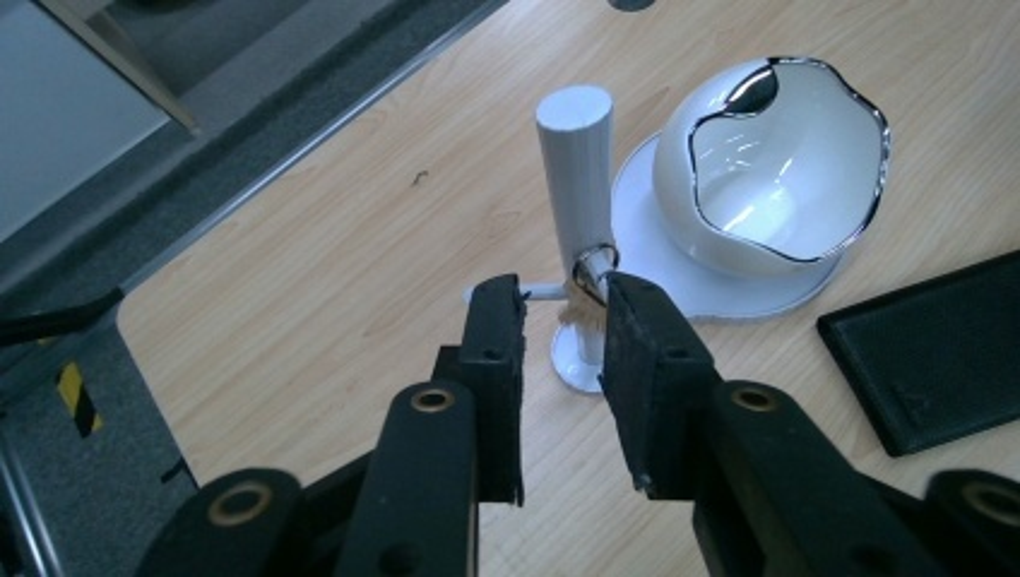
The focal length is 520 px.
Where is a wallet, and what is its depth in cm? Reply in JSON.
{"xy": [922, 342], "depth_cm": 32.1}
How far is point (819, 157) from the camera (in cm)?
34.4
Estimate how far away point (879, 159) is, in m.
0.305
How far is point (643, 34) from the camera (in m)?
0.464
